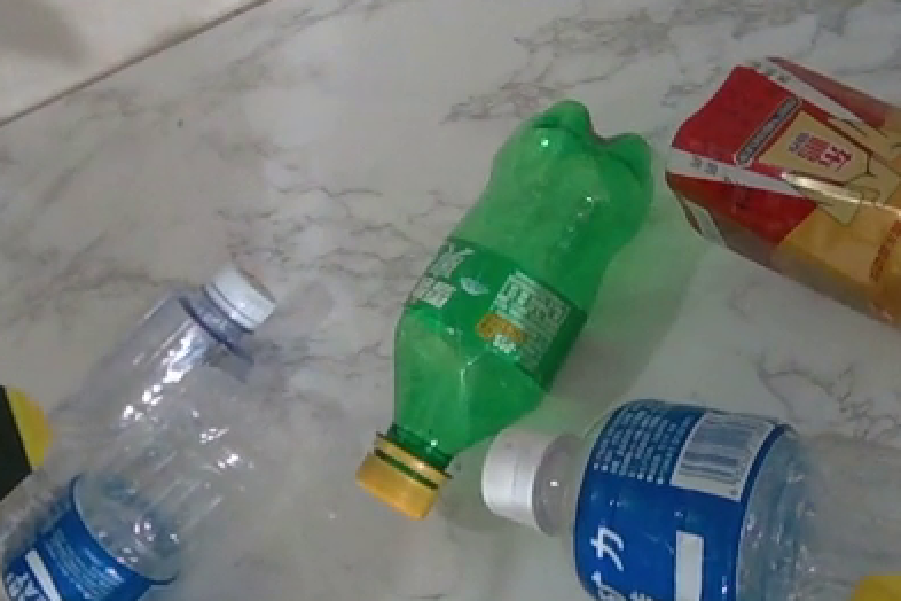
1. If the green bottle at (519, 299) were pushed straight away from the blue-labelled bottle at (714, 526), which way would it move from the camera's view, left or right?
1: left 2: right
1
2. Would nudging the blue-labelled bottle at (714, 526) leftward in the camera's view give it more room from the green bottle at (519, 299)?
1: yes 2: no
2
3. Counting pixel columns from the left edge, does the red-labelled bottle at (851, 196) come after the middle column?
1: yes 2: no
1
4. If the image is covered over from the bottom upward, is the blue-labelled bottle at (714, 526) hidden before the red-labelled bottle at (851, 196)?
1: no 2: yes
2
